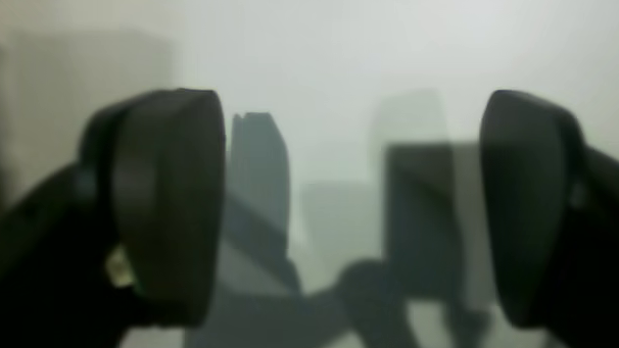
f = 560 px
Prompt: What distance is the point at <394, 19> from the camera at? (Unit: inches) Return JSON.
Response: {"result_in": 5.1}

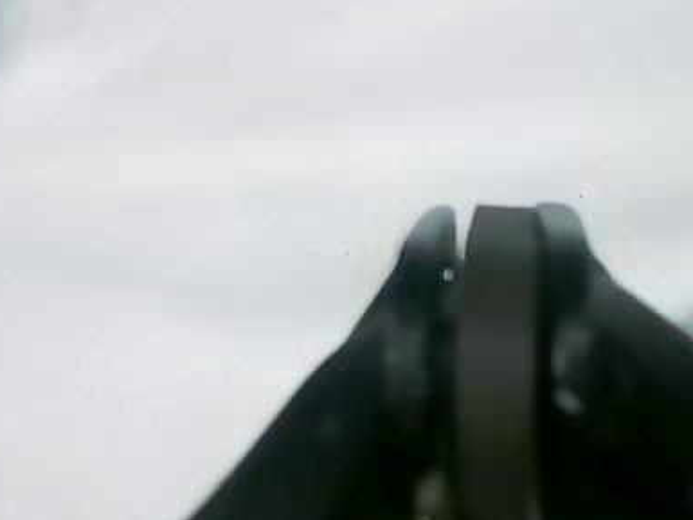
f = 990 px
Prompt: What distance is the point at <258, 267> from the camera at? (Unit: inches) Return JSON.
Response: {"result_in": 9.9}

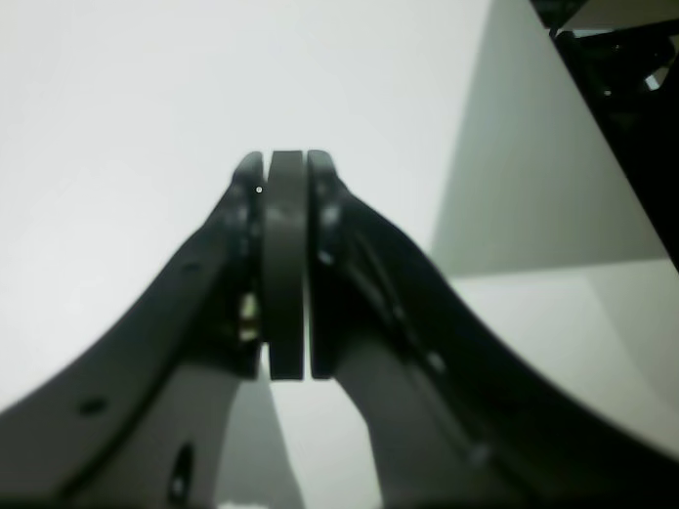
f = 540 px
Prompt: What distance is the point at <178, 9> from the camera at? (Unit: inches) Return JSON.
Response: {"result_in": 9.7}

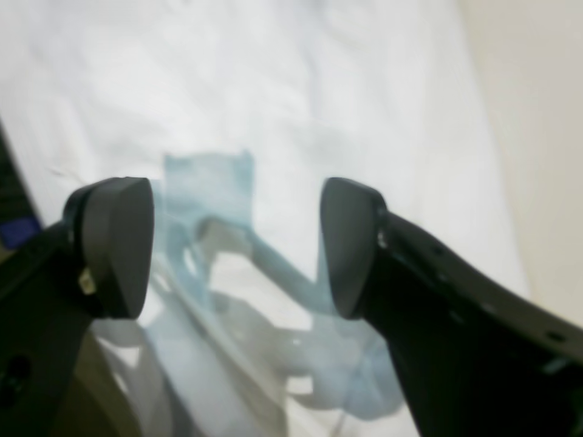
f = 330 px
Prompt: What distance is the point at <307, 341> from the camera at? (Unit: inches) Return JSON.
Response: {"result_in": 6.4}

